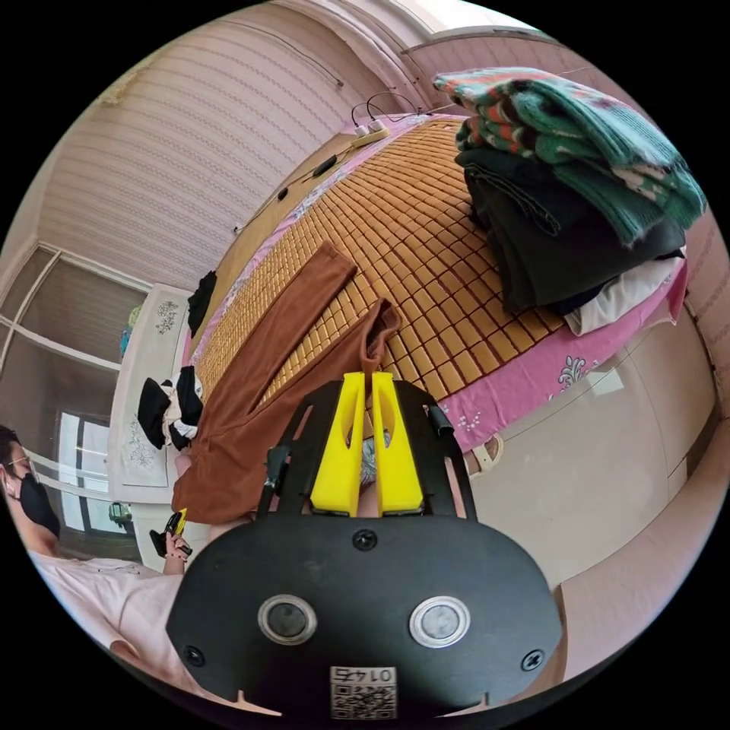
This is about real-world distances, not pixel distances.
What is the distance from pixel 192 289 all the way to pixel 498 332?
233.2 centimetres

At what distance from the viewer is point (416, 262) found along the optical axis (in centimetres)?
30.6

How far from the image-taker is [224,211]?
3.785 feet

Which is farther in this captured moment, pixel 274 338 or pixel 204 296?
pixel 204 296

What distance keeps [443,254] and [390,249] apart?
10.8cm

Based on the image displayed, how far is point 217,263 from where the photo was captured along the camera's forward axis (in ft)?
4.801

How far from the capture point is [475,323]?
0.238m

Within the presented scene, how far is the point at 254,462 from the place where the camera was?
435mm

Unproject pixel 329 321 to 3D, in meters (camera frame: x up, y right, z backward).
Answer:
(0.095, -0.069, -0.389)

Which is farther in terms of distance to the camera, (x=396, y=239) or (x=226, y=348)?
(x=226, y=348)

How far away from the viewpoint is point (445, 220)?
28.9cm

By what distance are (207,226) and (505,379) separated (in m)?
2.081

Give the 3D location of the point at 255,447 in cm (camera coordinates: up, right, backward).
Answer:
(-17.1, -25.3, -43.3)

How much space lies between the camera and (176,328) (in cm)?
131.3

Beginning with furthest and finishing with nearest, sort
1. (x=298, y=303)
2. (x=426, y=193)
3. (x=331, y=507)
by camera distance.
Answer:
(x=298, y=303) → (x=426, y=193) → (x=331, y=507)

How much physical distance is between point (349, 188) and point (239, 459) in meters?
0.828

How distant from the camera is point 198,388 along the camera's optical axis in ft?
2.645

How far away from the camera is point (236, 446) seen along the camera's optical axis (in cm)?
46.2

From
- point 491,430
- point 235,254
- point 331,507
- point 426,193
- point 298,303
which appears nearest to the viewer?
point 331,507

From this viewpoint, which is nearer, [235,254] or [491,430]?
[491,430]

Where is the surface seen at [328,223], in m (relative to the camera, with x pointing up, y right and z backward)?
(0.410, -0.106, -0.504)

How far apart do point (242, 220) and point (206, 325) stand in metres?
0.922

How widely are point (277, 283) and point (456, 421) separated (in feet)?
1.990
